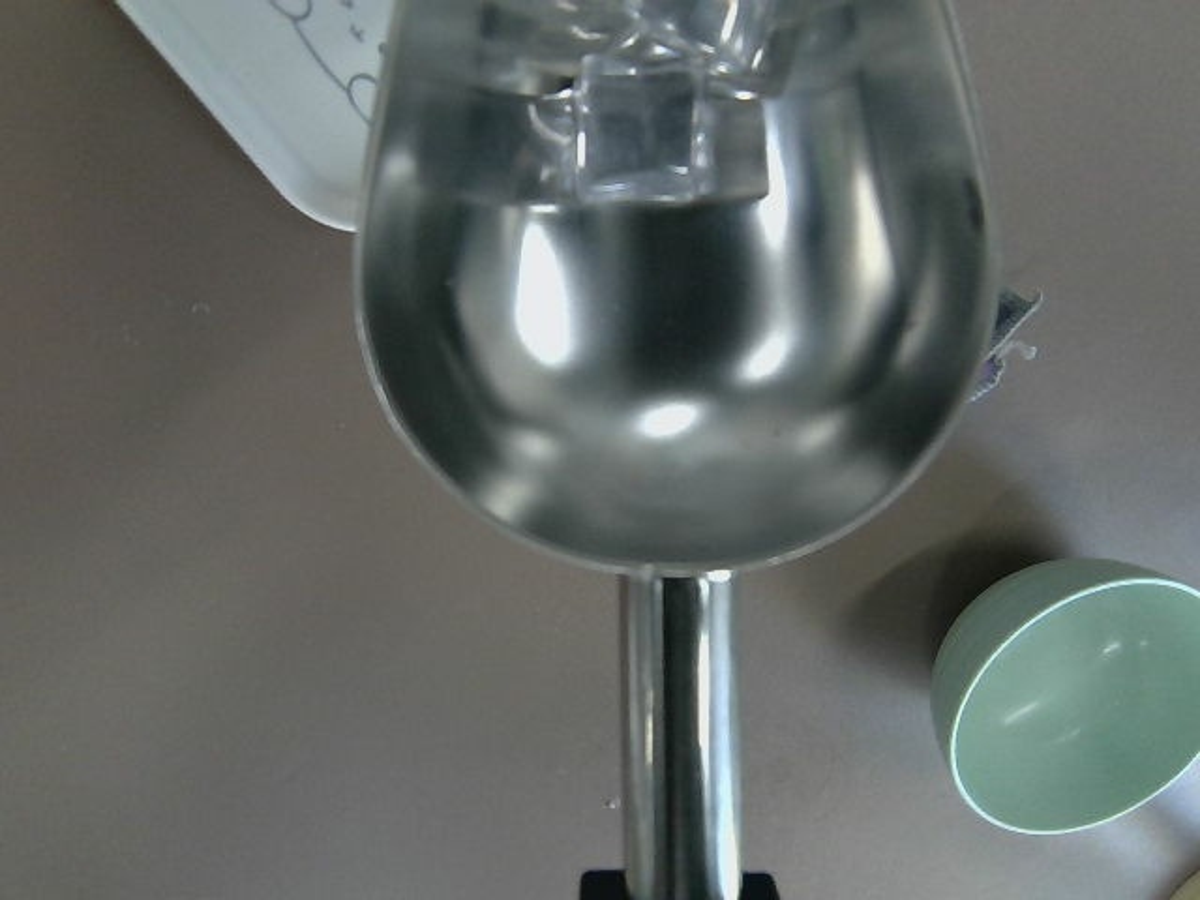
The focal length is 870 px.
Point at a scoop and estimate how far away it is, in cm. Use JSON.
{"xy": [677, 389], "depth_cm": 12.6}
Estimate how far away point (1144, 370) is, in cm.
37.6
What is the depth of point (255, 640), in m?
0.362
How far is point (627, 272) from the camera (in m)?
0.129
